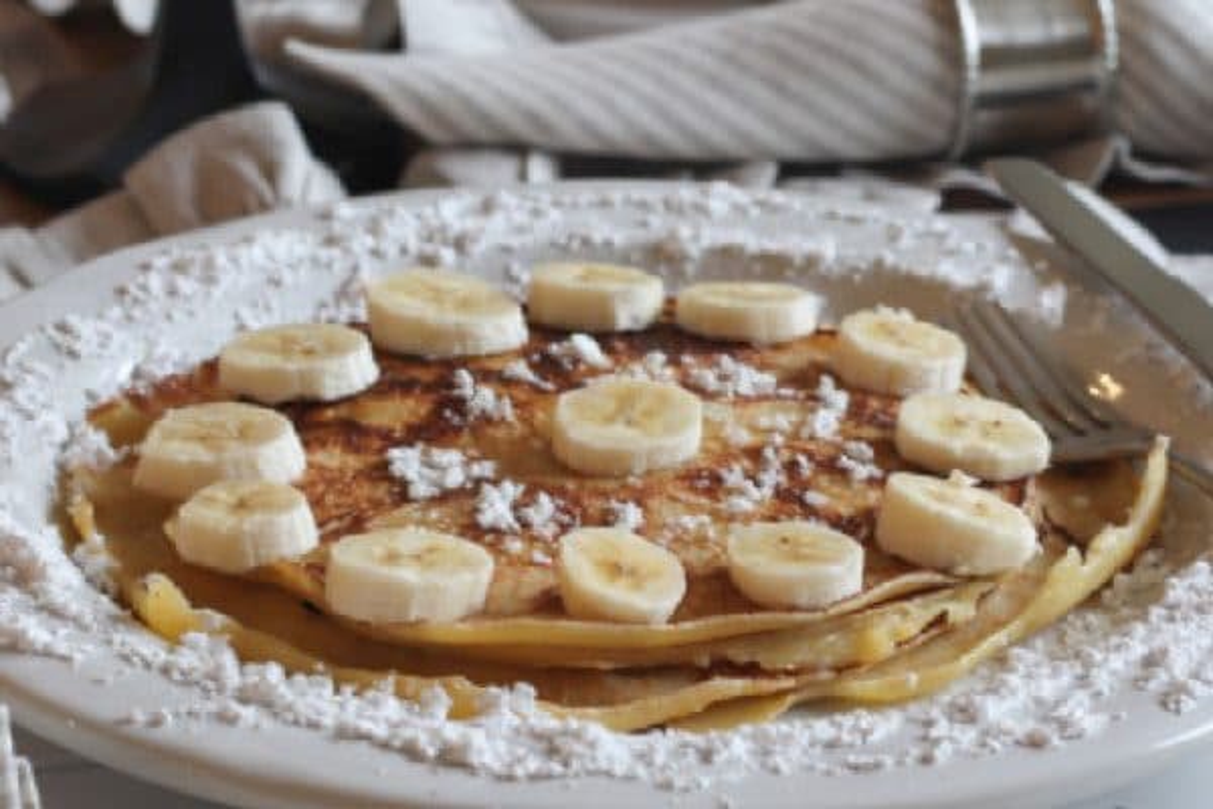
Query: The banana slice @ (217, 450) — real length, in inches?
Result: About 1 inch
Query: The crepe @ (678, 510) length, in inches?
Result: About 7 inches
